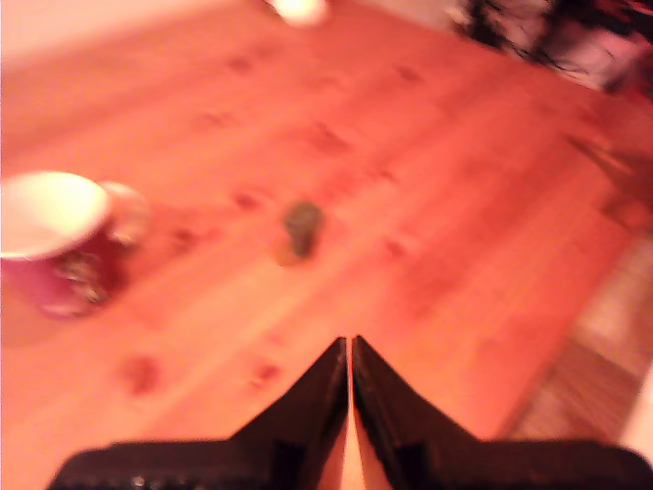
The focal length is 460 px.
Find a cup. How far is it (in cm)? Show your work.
Pixel: (62, 265)
Edges: (72, 316), (74, 175)
Size in the image = sqrt((74 - 72)^2 + (316 - 175)^2) = 141 px
True size: about 10.1 cm
Depth = focal length * true size / size in the image = 460 * 10.1 / 141 = 33.0 cm
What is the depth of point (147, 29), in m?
0.629
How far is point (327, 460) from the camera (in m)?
0.084
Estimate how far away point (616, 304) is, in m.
0.379
